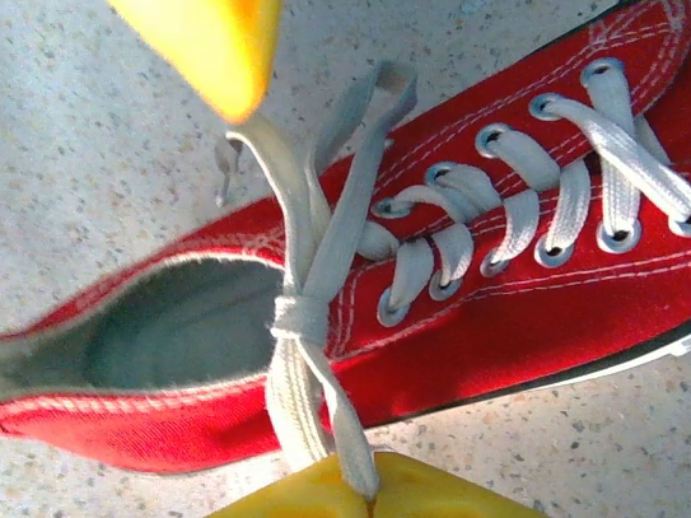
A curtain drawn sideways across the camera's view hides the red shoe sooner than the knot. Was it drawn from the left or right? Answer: right
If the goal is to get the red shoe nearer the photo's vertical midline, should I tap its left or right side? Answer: right
